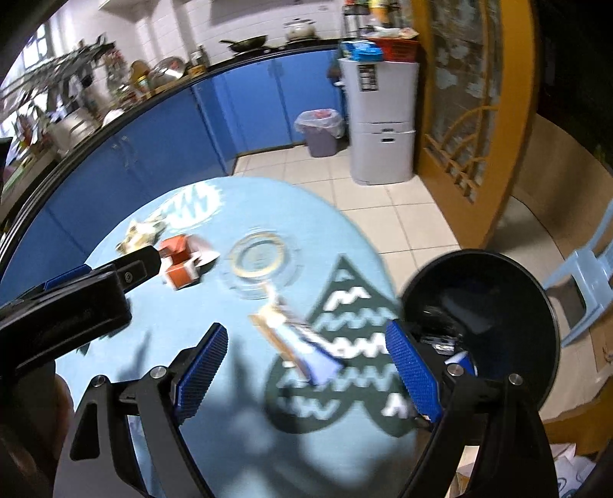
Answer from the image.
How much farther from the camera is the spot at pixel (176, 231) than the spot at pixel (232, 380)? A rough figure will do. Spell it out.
one hundred thirty millimetres
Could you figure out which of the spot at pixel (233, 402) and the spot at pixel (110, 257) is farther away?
the spot at pixel (110, 257)
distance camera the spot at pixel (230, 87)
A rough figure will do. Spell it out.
one thousand two hundred thirty-five millimetres
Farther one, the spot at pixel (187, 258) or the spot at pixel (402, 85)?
the spot at pixel (402, 85)
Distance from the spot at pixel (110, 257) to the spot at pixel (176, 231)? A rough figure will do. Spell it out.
one hundred fifty-four millimetres
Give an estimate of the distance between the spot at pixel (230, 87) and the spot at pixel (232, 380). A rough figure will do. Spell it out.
one thousand seven hundred forty-two millimetres
